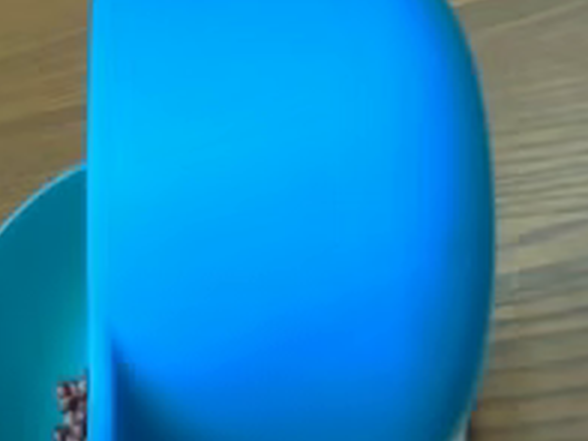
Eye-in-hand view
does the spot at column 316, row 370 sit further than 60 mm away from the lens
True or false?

True.

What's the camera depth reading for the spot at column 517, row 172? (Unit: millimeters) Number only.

373

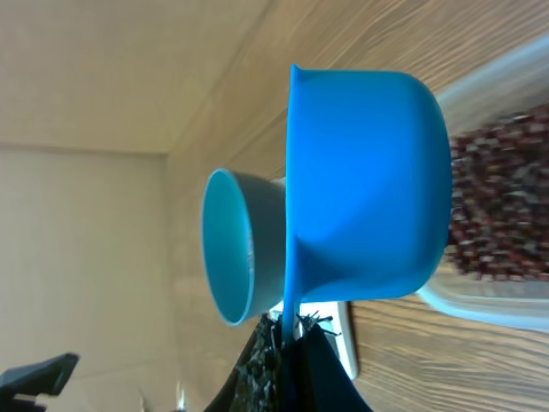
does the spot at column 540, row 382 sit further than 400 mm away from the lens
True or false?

False.

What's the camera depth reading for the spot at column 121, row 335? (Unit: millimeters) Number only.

1071

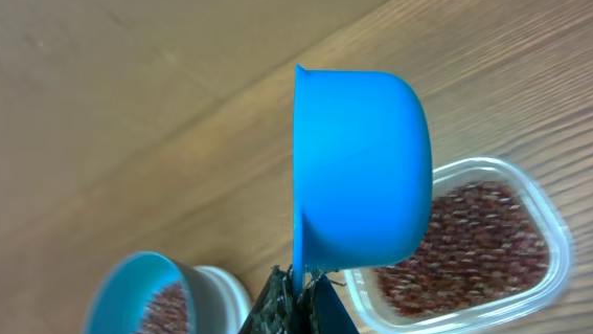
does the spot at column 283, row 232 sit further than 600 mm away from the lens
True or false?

False.

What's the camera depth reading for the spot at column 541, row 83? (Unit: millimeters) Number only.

321

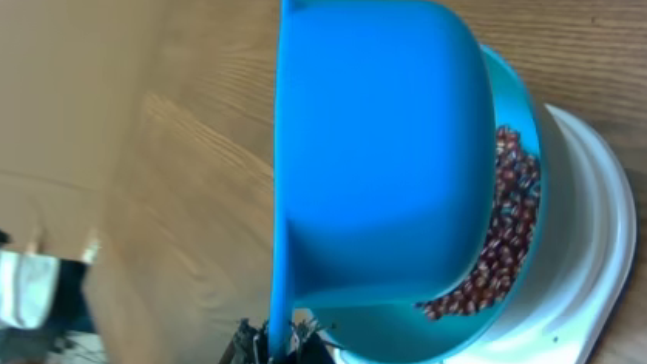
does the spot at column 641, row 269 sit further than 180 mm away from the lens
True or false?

True.

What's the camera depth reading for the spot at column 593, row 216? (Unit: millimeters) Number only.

241

